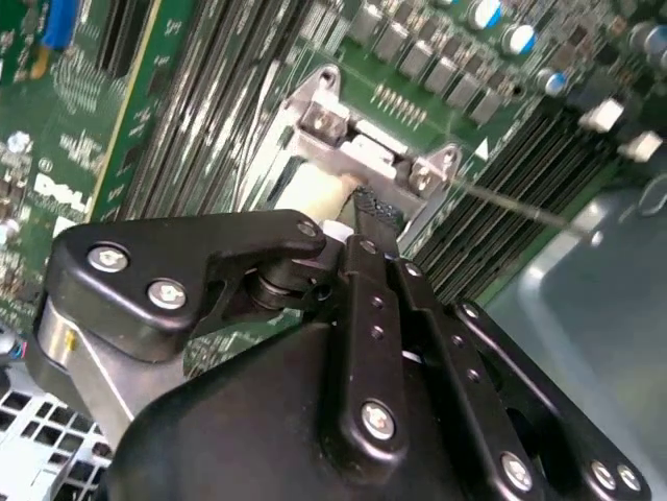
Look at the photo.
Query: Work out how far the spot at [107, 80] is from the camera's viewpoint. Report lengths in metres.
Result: 0.150 meters
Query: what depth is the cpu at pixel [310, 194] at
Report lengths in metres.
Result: 0.164 meters
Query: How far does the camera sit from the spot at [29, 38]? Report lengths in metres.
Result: 0.127 meters
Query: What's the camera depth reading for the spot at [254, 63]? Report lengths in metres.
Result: 0.144 meters
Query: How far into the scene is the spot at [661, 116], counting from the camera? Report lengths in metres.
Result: 0.153 meters
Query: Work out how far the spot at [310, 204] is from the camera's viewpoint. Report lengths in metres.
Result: 0.166 meters
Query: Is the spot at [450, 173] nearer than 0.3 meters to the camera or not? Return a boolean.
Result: true
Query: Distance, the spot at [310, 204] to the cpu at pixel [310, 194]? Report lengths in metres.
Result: 0.004 meters
